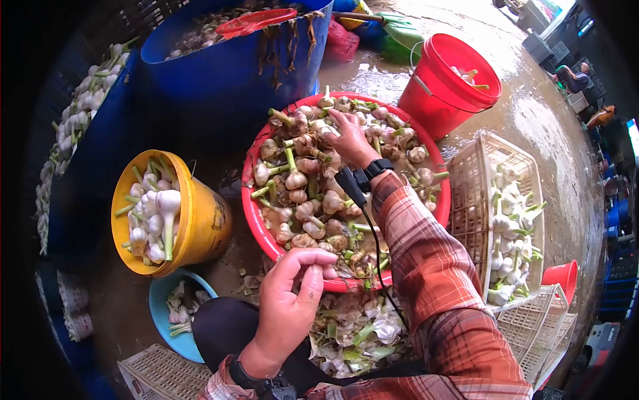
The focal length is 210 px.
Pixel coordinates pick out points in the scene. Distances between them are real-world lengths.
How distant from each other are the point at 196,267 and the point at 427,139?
91.6cm

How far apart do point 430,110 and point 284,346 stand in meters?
0.770

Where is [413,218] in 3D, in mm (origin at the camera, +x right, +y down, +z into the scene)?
(106, 21, 271)

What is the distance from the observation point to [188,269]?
57.1cm

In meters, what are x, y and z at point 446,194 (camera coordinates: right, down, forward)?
(0.337, -0.024, 0.565)

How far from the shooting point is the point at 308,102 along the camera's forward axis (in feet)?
1.957

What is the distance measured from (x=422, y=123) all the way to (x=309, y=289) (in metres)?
0.773

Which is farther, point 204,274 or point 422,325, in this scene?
point 204,274

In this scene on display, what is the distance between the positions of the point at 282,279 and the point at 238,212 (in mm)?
577

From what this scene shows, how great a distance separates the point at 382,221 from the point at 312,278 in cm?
15.5

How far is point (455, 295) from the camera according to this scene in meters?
0.177

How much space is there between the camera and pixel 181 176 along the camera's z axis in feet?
1.130

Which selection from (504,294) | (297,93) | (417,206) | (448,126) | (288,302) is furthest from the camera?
(448,126)

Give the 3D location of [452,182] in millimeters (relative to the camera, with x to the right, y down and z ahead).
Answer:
(417, -71, 656)

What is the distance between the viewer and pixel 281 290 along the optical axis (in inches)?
7.52

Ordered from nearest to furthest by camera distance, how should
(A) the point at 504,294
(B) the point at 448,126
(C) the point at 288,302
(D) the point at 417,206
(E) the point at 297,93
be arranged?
(C) the point at 288,302 → (D) the point at 417,206 → (A) the point at 504,294 → (E) the point at 297,93 → (B) the point at 448,126

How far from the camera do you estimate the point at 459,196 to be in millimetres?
613

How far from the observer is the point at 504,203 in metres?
0.443

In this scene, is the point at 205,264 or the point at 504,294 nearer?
the point at 504,294

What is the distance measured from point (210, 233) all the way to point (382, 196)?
441mm

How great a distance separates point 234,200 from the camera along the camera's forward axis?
2.278 ft

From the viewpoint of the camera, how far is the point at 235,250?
0.640m

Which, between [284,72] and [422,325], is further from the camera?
[284,72]
